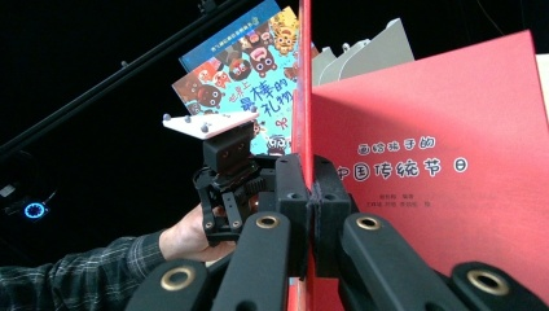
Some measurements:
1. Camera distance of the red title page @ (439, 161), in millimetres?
About 183mm.
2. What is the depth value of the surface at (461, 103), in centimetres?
Roughly 18cm.
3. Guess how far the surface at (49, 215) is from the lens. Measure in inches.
Estimated at 43in.
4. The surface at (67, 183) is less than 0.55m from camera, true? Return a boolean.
False
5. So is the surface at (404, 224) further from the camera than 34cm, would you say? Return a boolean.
False
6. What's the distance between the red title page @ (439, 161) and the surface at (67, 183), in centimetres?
That's roughly 126cm.
